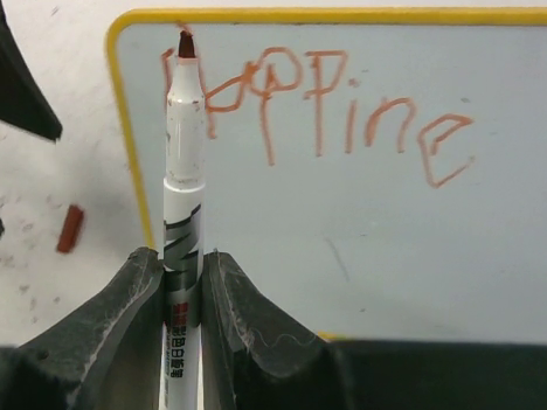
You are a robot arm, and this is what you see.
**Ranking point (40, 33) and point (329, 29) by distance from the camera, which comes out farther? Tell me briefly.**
That's point (40, 33).

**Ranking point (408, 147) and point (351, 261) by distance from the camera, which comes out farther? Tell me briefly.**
That's point (351, 261).

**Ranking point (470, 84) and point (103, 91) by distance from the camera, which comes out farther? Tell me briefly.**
That's point (103, 91).

